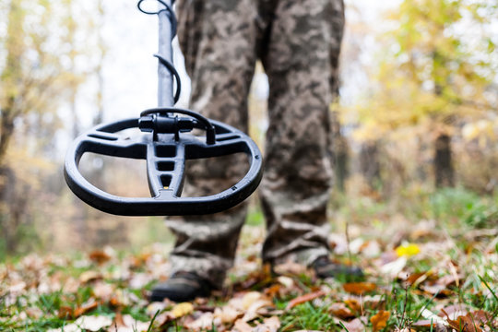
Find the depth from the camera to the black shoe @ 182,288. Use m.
1.303 meters

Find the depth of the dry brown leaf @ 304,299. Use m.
1.122 meters

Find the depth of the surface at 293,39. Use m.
1.622 meters

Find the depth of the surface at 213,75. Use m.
1.494 meters

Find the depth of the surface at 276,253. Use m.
1.622 meters

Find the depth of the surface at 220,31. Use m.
1.504 meters

